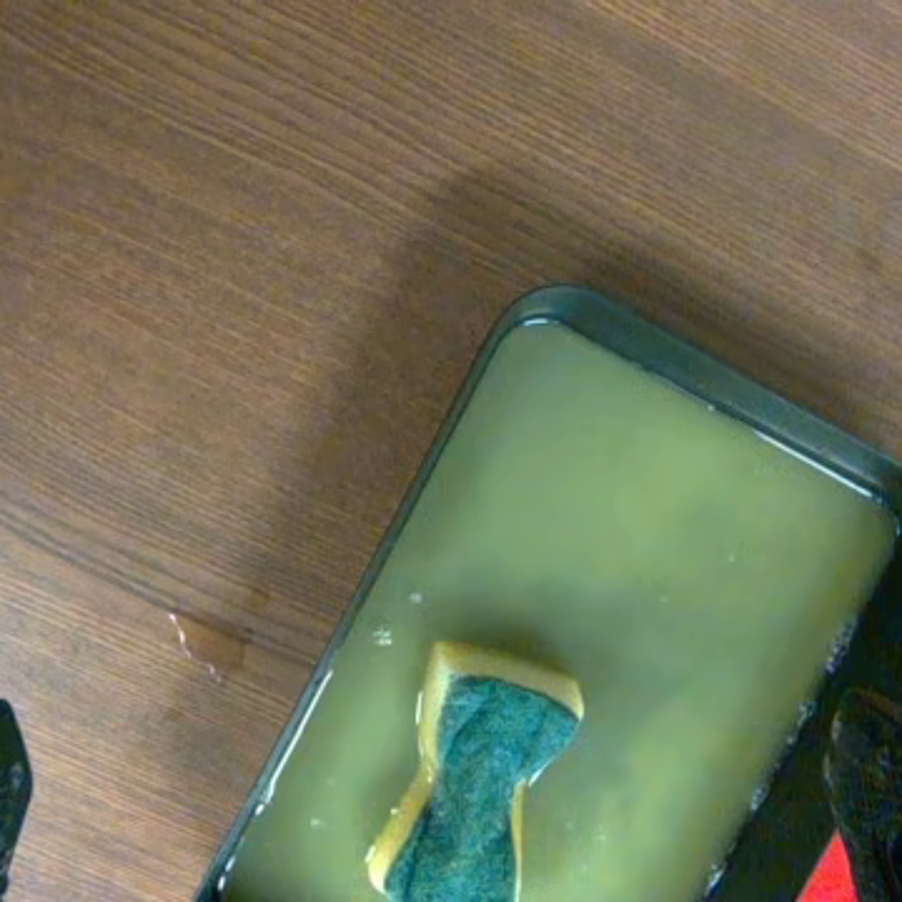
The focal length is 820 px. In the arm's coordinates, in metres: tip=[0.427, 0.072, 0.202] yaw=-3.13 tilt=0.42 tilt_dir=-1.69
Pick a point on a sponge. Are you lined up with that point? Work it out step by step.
Sponge: pixel (499, 705)
Going straight down, the gripper lands at: (399, 526)
Gap right in the image ≈ 0.035 m
Gap up in the image ≈ -0.062 m
Image right, in the arm's axes = (cos(yaw), sin(yaw)) = (cos(-3.13), sin(-3.13)) = (-1.000, -0.012)
Image up, in the arm's axes = (-sin(yaw), cos(yaw)) = (0.012, -1.000)
Move = gap right × image right + gap up × image up = 0.035 × (-1.000, -0.012) + (-0.062) × (0.012, -1.000) = (-0.036, 0.062) m
New position = tip + move = (0.427, 0.072) + (-0.036, 0.062) = (0.391, 0.134) m
Length of the move = √((-0.036)² + 0.062²) = 0.072 m
Lined up (within 0.02 m)? 0.072 ≥ 0.02, so no
